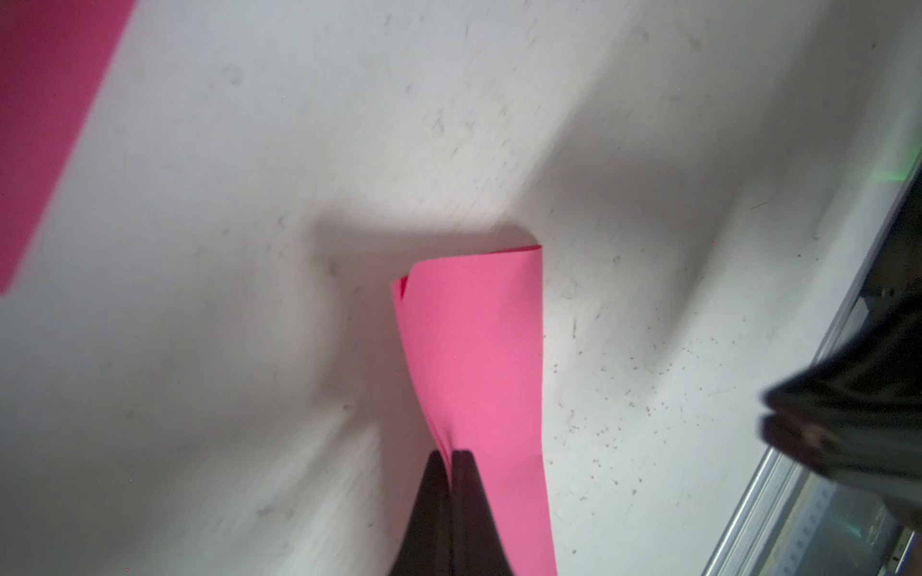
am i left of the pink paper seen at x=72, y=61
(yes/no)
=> No
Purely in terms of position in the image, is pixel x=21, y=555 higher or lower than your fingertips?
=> Pixel x=21, y=555 is lower in the image.
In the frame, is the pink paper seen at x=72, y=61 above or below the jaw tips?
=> The pink paper seen at x=72, y=61 appears above the jaw tips in the frame.
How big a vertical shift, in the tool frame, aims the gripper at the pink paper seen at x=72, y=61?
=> Around 0.096 m up, I think.
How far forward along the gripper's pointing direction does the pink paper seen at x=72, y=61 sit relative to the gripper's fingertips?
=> Roughly 0.014 m ahead of the tips.
